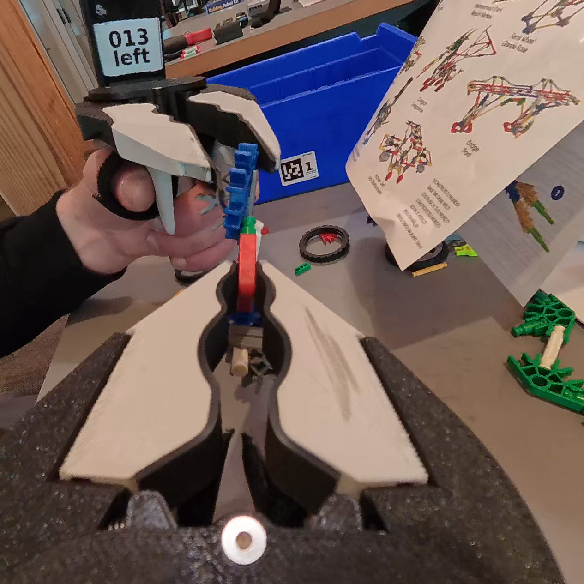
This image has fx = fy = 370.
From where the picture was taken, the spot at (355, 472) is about 2.6 in away.
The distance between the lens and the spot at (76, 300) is 11.7 in.
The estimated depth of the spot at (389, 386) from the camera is 3.3 in.
